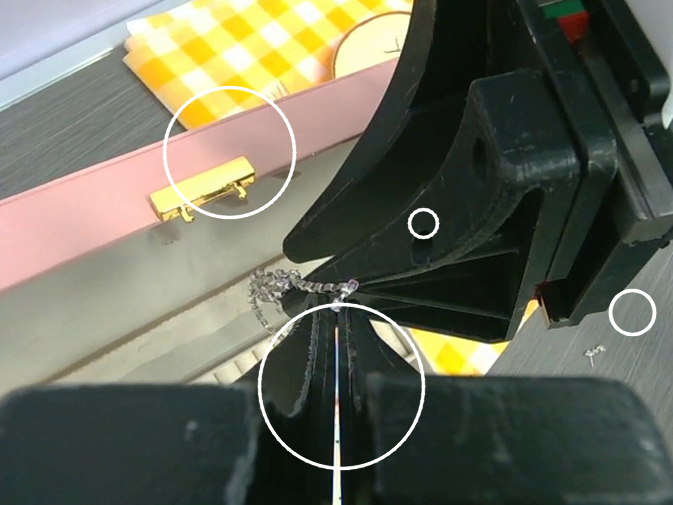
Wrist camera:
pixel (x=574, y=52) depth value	8.3 cm.
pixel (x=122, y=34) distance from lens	43.2 cm.
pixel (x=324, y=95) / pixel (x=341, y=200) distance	4.5 cm.
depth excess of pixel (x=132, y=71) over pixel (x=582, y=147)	34.2 cm.
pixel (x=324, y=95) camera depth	17.0 cm.
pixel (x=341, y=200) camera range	15.2 cm.
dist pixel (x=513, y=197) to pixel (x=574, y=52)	3.2 cm.
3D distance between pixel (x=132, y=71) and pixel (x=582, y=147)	43.3 cm.
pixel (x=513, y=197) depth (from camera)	7.6 cm.
